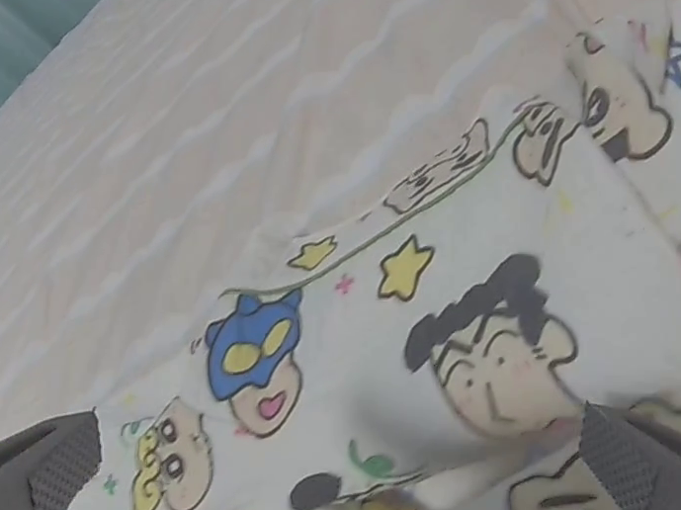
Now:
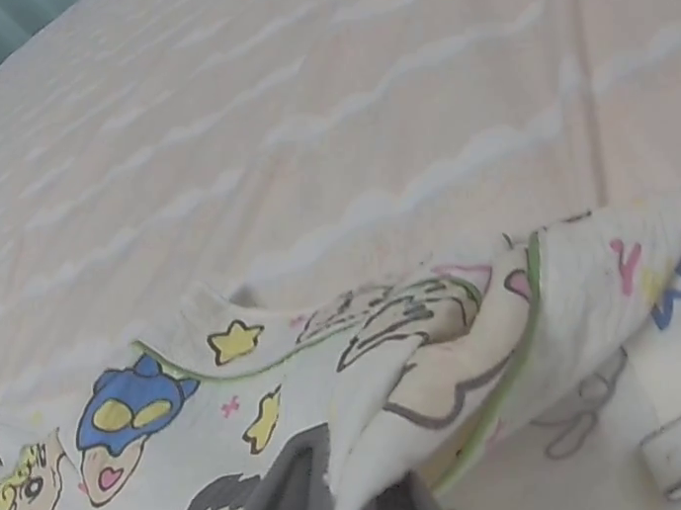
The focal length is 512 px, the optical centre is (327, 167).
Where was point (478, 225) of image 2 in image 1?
[508, 88]
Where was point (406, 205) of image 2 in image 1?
[443, 97]
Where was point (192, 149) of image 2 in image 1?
[213, 138]
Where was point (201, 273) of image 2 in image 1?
[266, 219]
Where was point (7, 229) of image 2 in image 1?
[25, 279]
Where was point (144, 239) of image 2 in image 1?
[192, 220]
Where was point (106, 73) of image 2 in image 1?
[86, 121]
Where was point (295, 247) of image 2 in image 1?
[353, 164]
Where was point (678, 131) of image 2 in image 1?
out of view
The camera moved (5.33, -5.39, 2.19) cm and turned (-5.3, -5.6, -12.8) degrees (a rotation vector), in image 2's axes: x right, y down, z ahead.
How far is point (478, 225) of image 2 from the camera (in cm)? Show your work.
Same point in image 1: (508, 88)
Lens distortion: small
Corrected for the turn = (508, 88) rotated by (5.3, 5.6, 12.8) degrees = (589, 85)
Disparity in y = 85 − 225 = -140 px
Pixels from centre = 85 − 167 = -82 px
Depth = (focal length × move down − pixels from centre × move ahead) / disparity = (512 × (-5.39) − (-82) × 2.19) / (-140) = (-2759.68 − (-179.58)) / (-140) = -2580.1 / (-140) = 18.4 cm
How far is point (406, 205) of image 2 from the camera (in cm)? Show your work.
Same point in image 1: (443, 97)
Lens distortion: small
Corrected for the turn = (443, 97) rotated by (5.3, 5.6, 12.8) degrees = (518, 80)
Disparity in y = 80 − 205 = -125 px
Pixels from centre = 80 − 167 = -87 px
Depth = (focal length × move down − pixels from centre × move ahead) / disparity = (512 × (-5.39) − (-87) × 2.19) / (-125) = (-2759.68 − (-190.53)) / (-125) = -2569.15 / (-125) = 20.6 cm
